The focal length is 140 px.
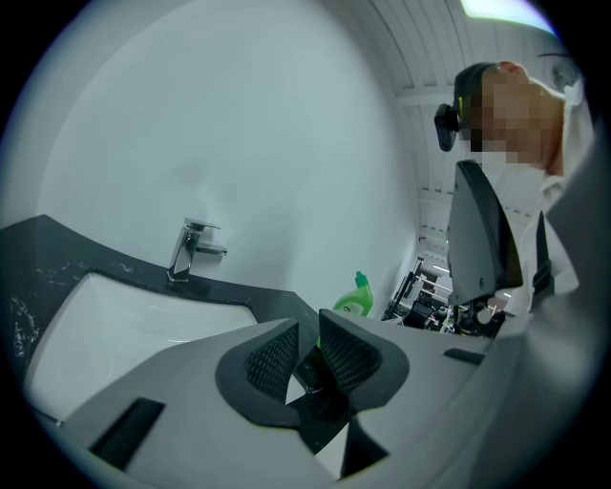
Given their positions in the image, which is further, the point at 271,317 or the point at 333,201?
the point at 333,201

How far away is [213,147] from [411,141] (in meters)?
2.16

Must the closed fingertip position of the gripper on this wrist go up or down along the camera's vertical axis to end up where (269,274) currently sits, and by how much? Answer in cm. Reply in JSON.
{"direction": "down", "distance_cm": 8.2}

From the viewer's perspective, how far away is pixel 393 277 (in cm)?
240.2

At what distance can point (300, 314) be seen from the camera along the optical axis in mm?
504

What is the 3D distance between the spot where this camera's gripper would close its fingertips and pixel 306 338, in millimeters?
349

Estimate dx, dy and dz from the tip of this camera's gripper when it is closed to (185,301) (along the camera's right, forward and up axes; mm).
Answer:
(-314, 177, -95)

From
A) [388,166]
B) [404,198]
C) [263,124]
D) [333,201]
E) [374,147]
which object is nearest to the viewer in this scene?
[263,124]

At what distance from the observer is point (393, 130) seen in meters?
0.99

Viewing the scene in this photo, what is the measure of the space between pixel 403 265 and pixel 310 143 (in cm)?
322.2

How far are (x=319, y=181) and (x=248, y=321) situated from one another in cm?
60.1

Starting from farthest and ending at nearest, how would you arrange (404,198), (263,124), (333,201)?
(404,198) > (333,201) > (263,124)

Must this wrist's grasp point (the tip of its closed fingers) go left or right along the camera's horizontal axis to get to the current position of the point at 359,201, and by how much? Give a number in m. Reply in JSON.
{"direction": "right", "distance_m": 0.332}

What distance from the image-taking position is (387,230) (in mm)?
1397

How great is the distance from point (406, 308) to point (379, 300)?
4.486ft

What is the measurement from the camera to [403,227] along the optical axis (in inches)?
73.82

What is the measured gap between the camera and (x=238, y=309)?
377 mm

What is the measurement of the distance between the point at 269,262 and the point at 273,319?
0.785 ft

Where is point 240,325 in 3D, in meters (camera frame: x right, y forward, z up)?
(-0.173, 0.324, -0.214)

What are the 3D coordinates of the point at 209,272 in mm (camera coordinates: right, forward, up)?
(-325, 425, -101)

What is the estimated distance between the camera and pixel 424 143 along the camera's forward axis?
132.8 cm

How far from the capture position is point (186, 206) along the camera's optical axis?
1.098ft

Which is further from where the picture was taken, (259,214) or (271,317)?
(259,214)

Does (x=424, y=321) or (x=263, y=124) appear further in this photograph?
(x=424, y=321)

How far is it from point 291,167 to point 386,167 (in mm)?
944

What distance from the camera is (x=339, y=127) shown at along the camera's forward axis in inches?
23.42

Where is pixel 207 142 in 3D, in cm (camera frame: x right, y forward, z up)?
(-28.1, 31.3, 28.4)
